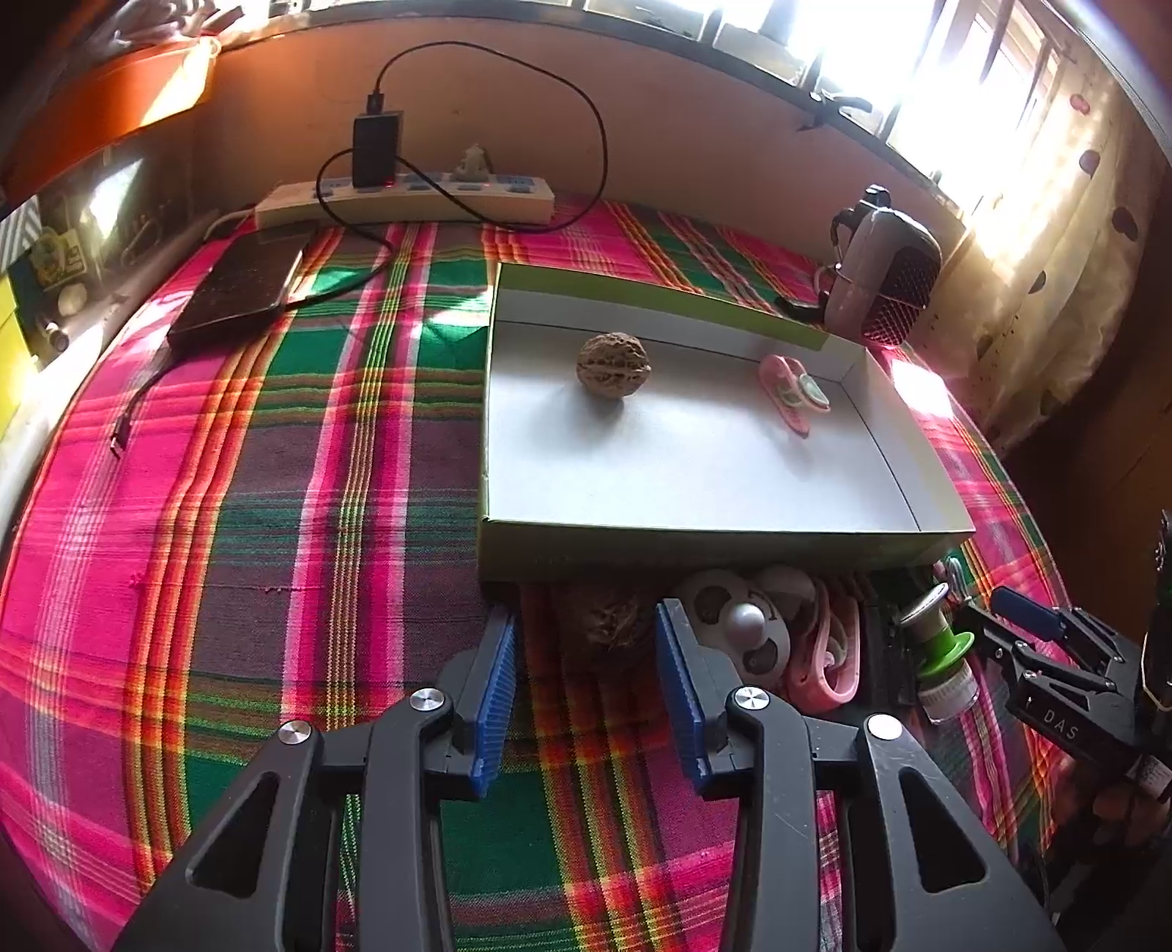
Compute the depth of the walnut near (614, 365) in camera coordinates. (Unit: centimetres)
18.4 cm from the camera.
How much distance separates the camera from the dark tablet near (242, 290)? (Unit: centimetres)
It's 18.2 cm away.
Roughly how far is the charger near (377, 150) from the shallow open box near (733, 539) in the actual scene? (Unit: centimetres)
Around 37.7 cm.
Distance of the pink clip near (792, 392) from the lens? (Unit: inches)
The pink clip near (792, 392) sits about 8.9 in away.
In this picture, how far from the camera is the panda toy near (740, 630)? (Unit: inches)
Around 4.9 in.
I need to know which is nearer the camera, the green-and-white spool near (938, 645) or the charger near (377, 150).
The nearer one is the green-and-white spool.
